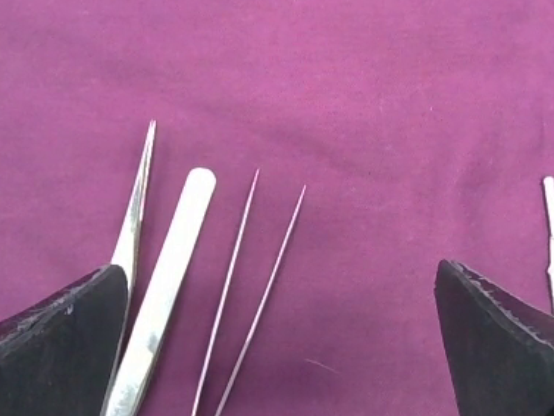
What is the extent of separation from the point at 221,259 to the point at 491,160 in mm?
104

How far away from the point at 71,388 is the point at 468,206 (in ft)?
0.475

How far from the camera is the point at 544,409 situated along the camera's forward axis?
84 millimetres

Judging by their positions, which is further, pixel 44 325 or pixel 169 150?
pixel 169 150

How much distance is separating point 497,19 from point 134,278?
160 millimetres

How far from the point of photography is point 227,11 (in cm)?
20.0

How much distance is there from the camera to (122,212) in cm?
19.7

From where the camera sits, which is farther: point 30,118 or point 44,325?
point 30,118

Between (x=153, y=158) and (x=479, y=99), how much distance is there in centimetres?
11.9

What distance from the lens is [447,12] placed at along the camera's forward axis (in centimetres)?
20.4

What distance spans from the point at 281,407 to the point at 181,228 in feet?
0.230

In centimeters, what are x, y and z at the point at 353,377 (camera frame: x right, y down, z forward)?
(2.7, 5.9, 20.1)

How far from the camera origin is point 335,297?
20.1cm

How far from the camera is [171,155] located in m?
0.198

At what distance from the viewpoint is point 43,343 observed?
0.104 meters

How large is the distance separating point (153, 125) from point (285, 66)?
5.0 centimetres

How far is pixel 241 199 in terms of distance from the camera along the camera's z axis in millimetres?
200

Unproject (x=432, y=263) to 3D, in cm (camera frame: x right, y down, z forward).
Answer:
(5.6, 2.0, 20.3)

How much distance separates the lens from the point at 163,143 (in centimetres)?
19.8

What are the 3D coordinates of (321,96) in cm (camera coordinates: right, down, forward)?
(1.6, -4.0, 20.1)

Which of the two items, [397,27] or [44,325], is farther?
[397,27]
